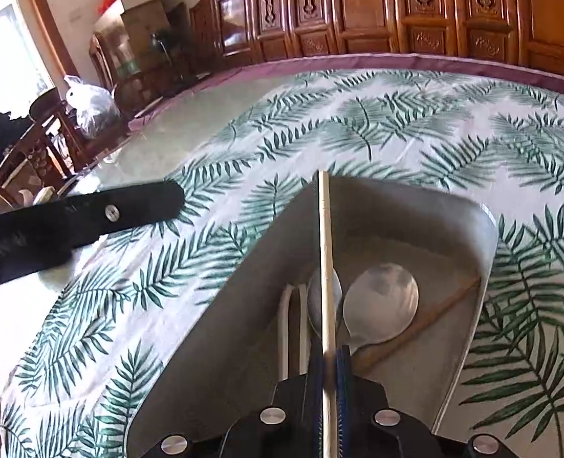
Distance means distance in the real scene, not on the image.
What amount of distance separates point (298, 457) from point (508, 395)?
0.421 feet

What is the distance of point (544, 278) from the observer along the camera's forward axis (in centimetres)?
15.1

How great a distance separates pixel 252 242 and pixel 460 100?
1.106ft

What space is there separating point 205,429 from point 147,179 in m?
0.397

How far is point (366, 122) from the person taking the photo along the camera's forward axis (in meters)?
0.363

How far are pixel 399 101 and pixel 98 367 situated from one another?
18.11 inches

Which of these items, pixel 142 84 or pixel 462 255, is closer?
pixel 462 255

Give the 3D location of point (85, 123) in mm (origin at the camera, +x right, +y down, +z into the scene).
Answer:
(-1103, -621, 1443)

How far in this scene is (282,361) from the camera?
0.163 metres

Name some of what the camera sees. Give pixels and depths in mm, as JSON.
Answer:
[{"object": "grey metal tray", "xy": [478, 260], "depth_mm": 161}, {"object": "metal spoon", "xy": [384, 301], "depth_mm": 162}, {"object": "pale chopstick", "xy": [325, 260], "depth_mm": 146}, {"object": "brown chopstick", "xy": [422, 321], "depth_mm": 162}]

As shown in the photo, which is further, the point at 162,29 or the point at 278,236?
the point at 162,29

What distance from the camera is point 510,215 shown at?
0.647 ft

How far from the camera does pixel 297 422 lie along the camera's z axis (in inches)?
2.85

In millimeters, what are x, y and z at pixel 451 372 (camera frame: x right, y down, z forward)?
(88, 74, 136)

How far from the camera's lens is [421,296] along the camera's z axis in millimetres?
174

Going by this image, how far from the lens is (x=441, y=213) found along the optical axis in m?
0.167

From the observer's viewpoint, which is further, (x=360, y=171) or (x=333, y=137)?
(x=333, y=137)

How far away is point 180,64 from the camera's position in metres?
1.529
